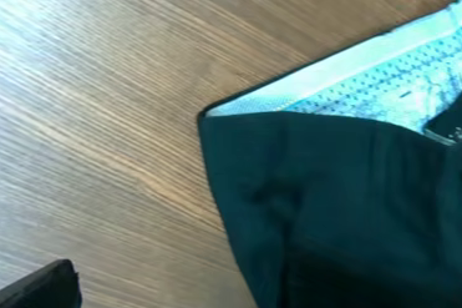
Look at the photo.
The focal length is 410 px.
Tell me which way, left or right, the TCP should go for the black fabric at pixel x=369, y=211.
Right

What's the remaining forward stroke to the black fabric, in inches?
About 7.1 in

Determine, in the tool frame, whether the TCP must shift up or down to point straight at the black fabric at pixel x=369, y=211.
Down

